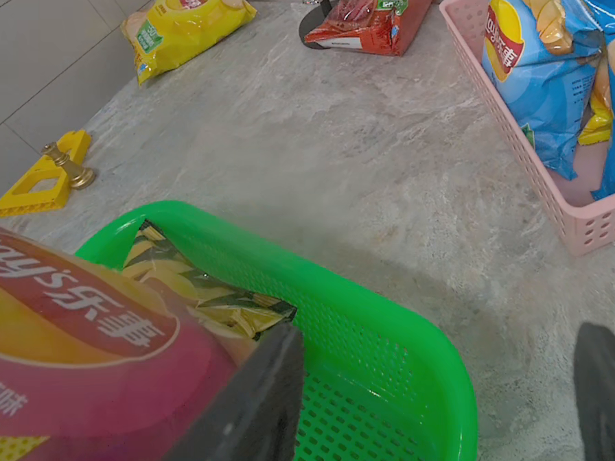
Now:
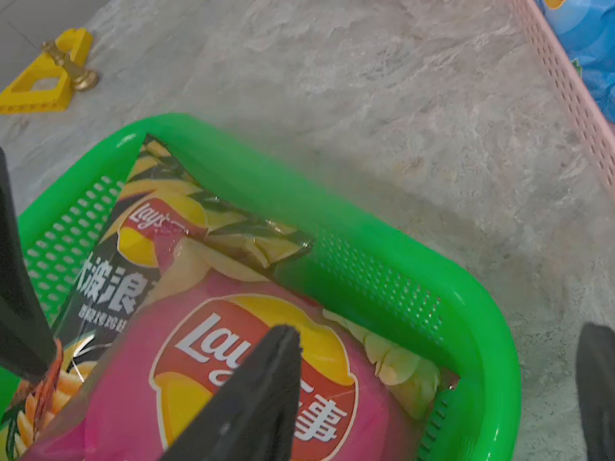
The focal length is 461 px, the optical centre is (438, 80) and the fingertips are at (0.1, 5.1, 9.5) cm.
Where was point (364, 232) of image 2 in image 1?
[341, 295]
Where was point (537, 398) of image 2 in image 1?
[507, 446]
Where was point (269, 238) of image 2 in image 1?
[254, 309]
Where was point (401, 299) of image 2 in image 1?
[374, 357]
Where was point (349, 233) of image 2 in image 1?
[328, 297]
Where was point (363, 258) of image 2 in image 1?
[340, 321]
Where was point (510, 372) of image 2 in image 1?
[470, 412]
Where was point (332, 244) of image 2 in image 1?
[312, 310]
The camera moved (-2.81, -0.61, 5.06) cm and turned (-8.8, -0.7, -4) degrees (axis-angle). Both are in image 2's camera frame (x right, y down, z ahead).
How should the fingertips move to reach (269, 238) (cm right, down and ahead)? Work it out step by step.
Same point in image 1: (254, 309)
Lens distortion: small, but non-square pixels can throw off triangulation
Depth ≈ 32.5 cm
Right of the camera ≈ -11.9 cm
Down from the camera ≈ 10.3 cm
Offset = (right, down, depth) - fingertips = (-11.9, 10.3, 32.5) - (0.1, 5.1, 9.5) = (-12.0, 5.2, 23.0) cm
Between the fingers? no
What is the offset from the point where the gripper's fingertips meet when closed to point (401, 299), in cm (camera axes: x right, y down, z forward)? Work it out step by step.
Same point in image 1: (374, 357)
Lens distortion: small, but non-square pixels can throw off triangulation
Depth ≈ 30.6 cm
Right of the camera ≈ -2.5 cm
Down from the camera ≈ 13.5 cm
Offset = (right, down, depth) - fingertips = (-2.5, 13.5, 30.6) - (0.1, 5.1, 9.5) = (-2.6, 8.4, 21.1) cm
Between the fingers? no
